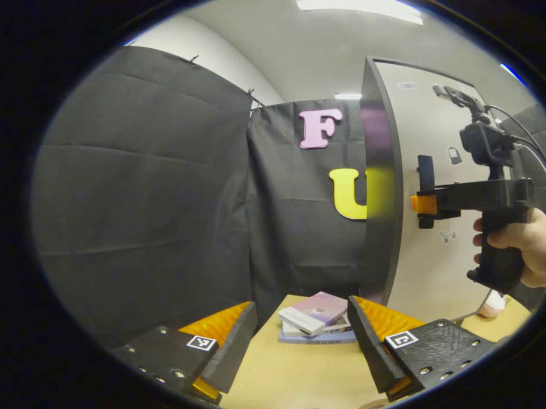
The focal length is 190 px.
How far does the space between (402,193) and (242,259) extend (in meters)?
0.928

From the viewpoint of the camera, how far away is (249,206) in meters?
1.079

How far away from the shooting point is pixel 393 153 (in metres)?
0.284

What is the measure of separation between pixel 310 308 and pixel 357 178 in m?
0.791

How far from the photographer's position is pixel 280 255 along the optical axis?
1.020 metres

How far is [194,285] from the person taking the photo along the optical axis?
75.6cm

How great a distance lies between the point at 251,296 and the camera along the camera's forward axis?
3.307ft

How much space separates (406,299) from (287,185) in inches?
34.91

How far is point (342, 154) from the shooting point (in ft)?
3.224

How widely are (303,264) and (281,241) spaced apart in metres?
0.195

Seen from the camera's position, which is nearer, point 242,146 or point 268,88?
point 242,146

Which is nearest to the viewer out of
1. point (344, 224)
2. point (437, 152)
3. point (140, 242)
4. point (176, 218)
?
point (437, 152)

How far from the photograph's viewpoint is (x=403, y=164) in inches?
10.82

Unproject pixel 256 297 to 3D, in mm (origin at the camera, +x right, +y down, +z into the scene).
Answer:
(-126, 686, 1036)

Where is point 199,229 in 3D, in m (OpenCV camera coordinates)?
(-0.358, 0.133, 0.822)

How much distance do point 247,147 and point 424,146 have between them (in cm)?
106.3

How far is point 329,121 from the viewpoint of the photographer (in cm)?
101.6

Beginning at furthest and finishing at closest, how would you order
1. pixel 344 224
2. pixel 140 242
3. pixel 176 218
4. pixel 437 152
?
pixel 344 224 > pixel 176 218 > pixel 140 242 > pixel 437 152

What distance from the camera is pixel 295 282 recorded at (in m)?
0.976

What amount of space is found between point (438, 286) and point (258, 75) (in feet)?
8.936

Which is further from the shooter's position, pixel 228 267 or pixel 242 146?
pixel 242 146

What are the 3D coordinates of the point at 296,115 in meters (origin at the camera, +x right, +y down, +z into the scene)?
(0.146, -0.704, 1.110)
